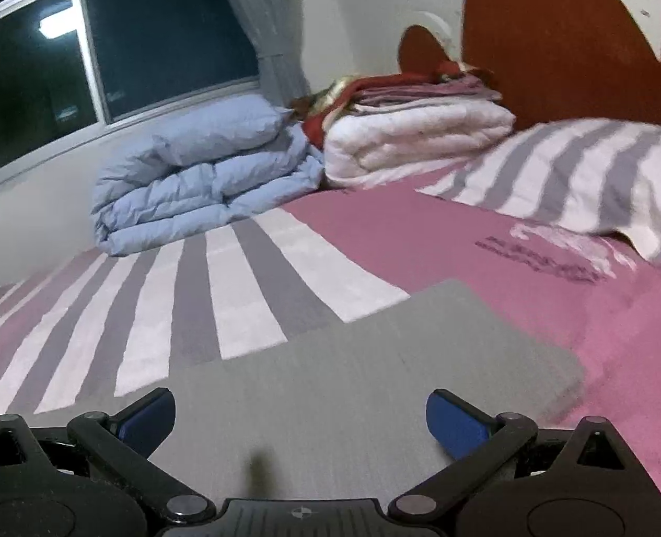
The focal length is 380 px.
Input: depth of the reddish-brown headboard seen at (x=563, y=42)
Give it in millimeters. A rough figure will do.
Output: 665mm
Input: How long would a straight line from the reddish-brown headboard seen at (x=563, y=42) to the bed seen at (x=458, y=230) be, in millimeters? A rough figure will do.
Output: 635mm
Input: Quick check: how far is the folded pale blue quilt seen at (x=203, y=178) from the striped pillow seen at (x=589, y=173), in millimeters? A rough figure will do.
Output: 741mm
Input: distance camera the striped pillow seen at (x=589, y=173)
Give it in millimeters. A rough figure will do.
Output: 430mm
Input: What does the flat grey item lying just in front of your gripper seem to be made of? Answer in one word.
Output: Fabric
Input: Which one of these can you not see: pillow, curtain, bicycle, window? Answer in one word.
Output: Bicycle
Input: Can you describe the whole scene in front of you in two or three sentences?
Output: I see a bed with pink and grey-and-white striped bedding, with a flat grey piece of fabric lying closest to my gripper. A folded pale blue quilt and a folded white quilt with other cloths on top sit towards the back, and a striped pillow is on the right. Behind the bed are a dark window with a grey curtain, a pale wall and a reddish-brown headboard.
